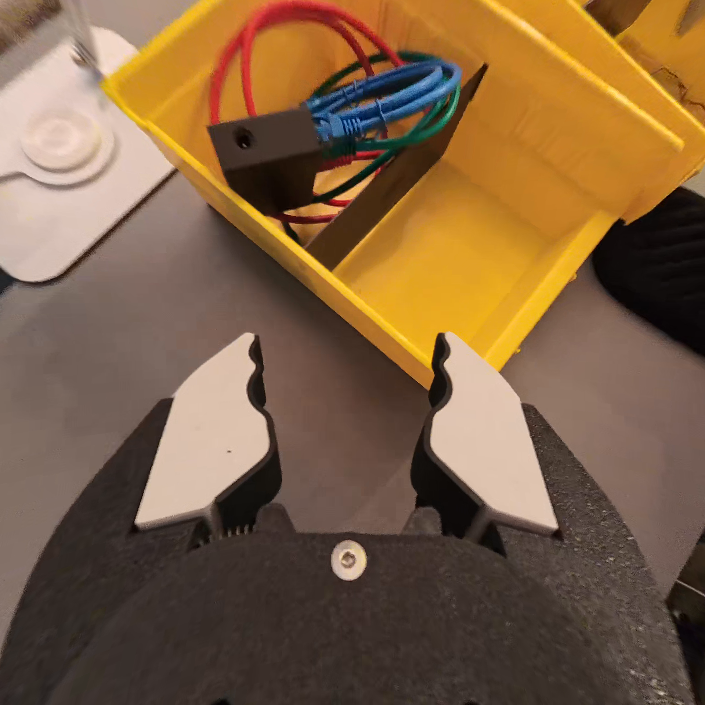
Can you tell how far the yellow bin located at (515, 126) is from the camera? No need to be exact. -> 9 inches
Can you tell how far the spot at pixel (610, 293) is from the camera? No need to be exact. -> 11 inches
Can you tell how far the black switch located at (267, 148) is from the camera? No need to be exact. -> 6 inches
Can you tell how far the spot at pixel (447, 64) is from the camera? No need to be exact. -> 8 inches
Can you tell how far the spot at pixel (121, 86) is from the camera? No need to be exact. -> 7 inches
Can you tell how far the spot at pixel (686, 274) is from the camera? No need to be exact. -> 10 inches
